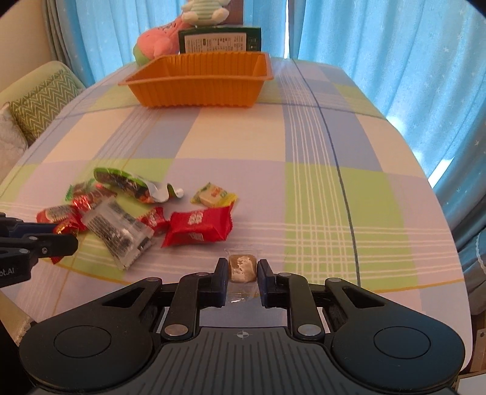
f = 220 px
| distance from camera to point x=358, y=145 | 32 cm. |
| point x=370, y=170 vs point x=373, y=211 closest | Point x=373, y=211. |
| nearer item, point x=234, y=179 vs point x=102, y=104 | Point x=234, y=179. |
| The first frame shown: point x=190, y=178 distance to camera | 27 cm. |
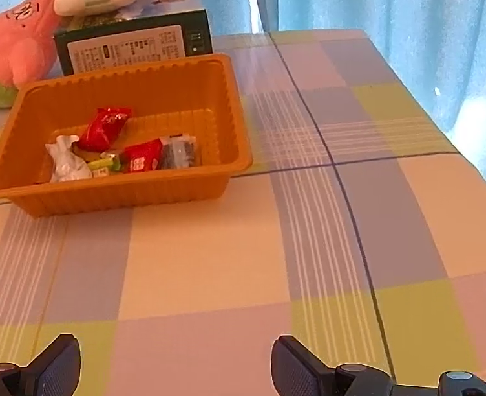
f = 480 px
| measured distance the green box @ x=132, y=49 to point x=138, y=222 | 25 cm. |
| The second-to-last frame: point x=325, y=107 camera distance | 39 cm. |
